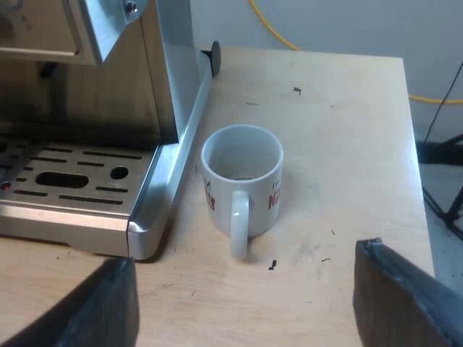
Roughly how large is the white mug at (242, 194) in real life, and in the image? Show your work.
Physical size: about 13.7 cm
Edge pixels: (242, 125), (242, 258)
Apparent size = 258 - 125 = 133 px
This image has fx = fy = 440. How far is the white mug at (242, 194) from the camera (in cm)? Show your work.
Distance from the camera = focal length * physical size / apparent size = 440 * 13.7 / 133 = 45.3 cm
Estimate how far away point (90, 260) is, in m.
0.47
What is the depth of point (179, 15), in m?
0.47
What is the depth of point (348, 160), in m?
0.56
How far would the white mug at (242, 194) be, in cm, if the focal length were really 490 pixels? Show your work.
Distance from the camera = focal length * physical size / apparent size = 490 * 13.7 / 133 = 50.5 cm
